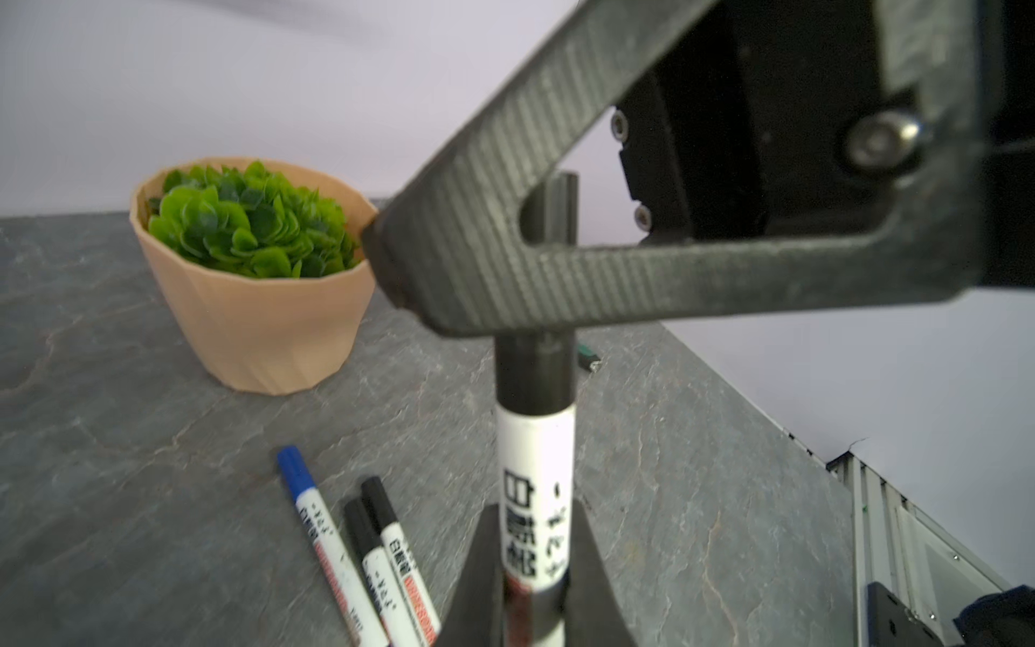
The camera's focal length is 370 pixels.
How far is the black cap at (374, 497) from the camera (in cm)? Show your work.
Actual size: about 3.3 cm
Edge pixels: (367, 479), (387, 526)
Size in the image = sqrt((387 - 367)^2 + (526 - 479)^2) = 51 px
Depth = focal length * actual size / size in the image = 370 * 3.3 / 51 = 23.9 cm
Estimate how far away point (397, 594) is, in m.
0.216
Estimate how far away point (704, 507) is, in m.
0.371
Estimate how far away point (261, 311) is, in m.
0.209
